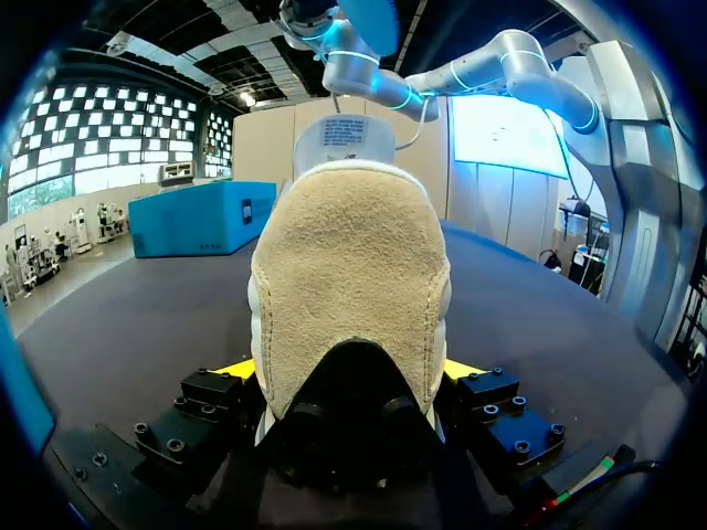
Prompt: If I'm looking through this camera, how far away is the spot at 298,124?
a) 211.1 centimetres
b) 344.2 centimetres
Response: a) 211.1 centimetres

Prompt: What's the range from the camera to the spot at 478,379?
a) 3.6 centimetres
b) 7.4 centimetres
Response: b) 7.4 centimetres

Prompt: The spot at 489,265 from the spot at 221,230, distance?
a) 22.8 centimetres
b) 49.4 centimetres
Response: b) 49.4 centimetres

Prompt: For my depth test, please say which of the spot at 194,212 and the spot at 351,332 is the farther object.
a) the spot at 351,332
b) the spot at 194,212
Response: b) the spot at 194,212

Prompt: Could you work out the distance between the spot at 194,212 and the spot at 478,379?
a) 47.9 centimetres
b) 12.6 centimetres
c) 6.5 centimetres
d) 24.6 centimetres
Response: a) 47.9 centimetres

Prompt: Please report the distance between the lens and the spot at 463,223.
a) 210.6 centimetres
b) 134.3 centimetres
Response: a) 210.6 centimetres

